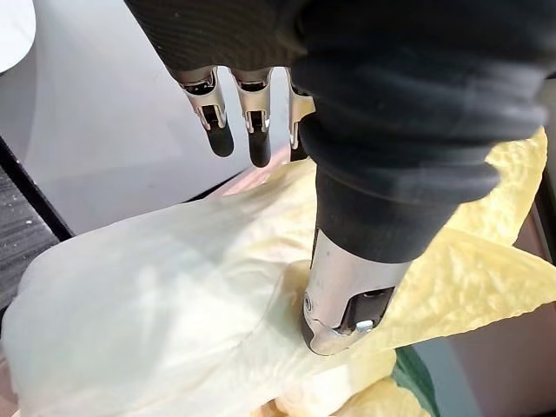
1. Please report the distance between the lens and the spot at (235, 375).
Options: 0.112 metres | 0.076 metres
0.112 metres
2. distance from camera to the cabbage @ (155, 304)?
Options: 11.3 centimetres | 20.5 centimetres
11.3 centimetres
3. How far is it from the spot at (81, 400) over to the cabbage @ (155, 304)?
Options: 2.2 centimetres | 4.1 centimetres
4.1 centimetres
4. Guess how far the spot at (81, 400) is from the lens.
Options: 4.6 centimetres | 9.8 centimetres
9.8 centimetres
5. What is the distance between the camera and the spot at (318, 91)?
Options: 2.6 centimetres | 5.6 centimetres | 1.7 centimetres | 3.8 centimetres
5.6 centimetres
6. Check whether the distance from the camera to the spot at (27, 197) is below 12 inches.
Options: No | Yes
No
